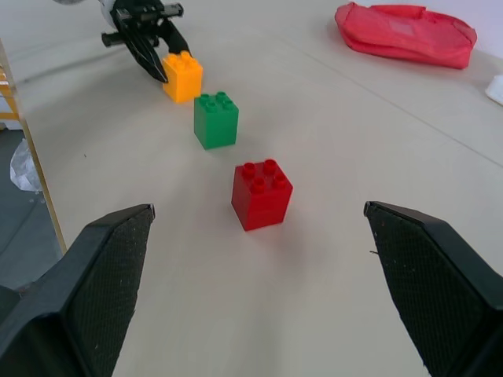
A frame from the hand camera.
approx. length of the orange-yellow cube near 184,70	2.0 in
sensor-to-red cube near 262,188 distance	7.9 in
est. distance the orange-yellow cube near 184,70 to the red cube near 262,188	7.3 in
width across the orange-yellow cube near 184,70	1.4 in
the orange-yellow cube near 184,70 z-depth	12.5 in
